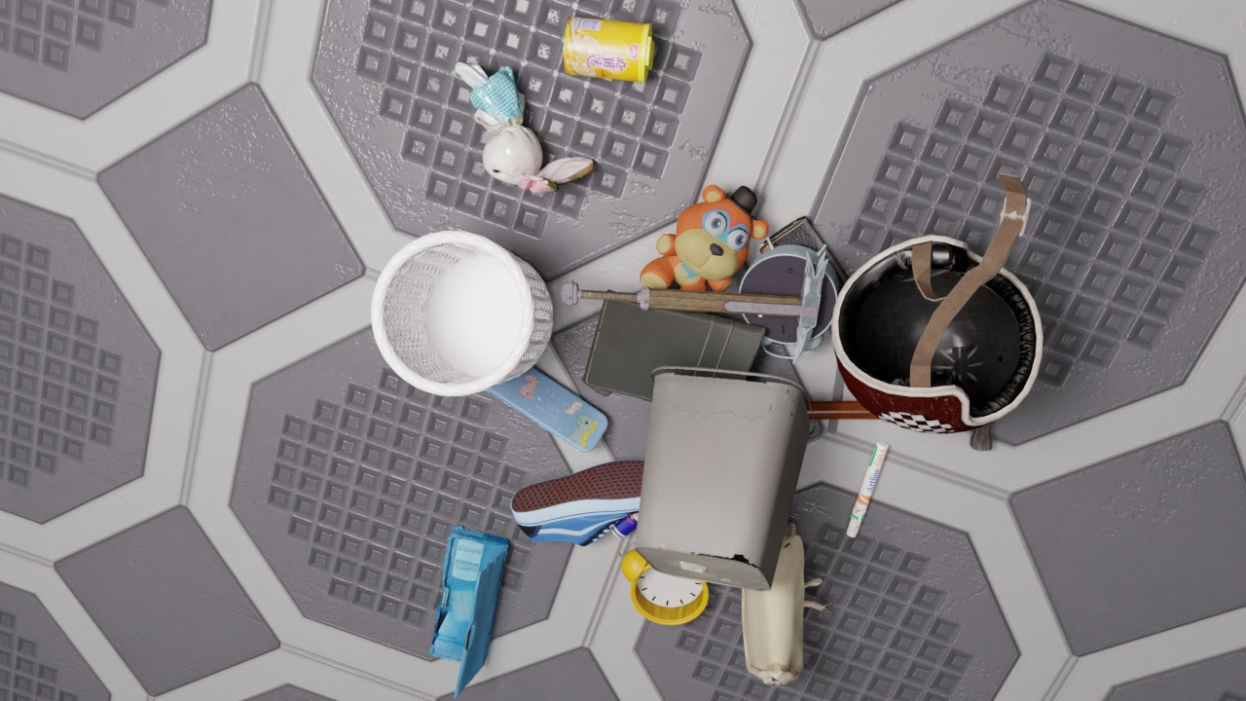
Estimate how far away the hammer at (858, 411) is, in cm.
118.4
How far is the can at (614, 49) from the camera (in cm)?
106.6
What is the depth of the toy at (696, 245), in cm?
112.1
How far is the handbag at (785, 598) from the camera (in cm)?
122.7
